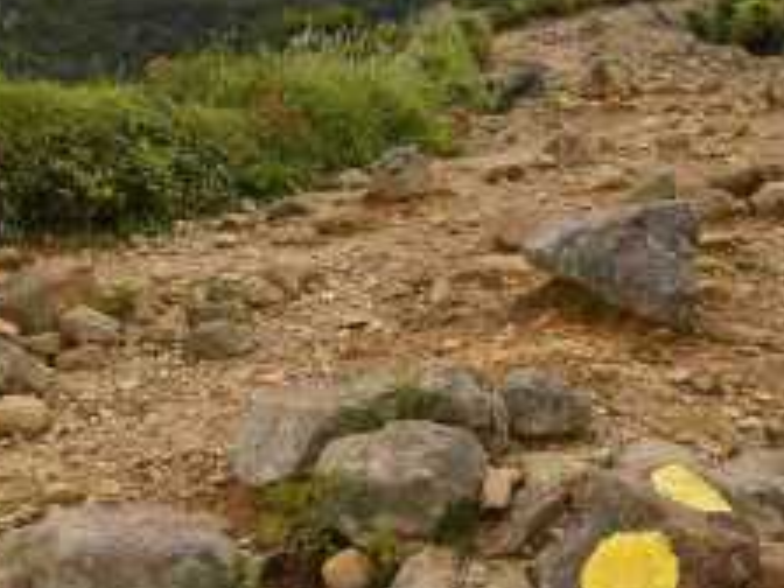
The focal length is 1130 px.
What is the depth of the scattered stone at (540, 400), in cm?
422.7
